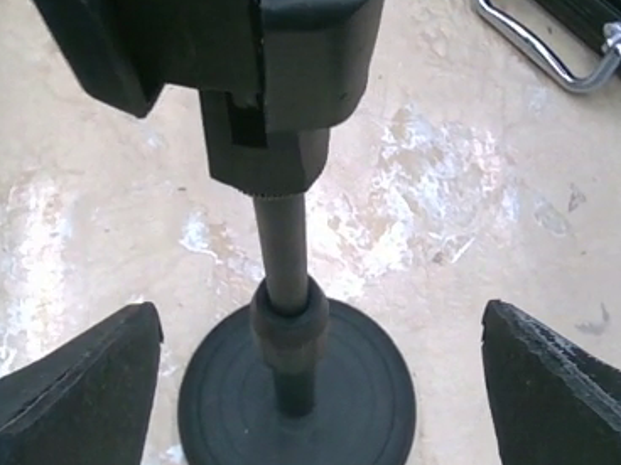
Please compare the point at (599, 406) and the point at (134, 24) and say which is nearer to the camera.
point at (134, 24)
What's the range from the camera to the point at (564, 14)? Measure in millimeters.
439
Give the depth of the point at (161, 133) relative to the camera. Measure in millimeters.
413
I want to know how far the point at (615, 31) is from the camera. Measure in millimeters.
404
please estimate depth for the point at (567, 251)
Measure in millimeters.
381
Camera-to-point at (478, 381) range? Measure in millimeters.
351
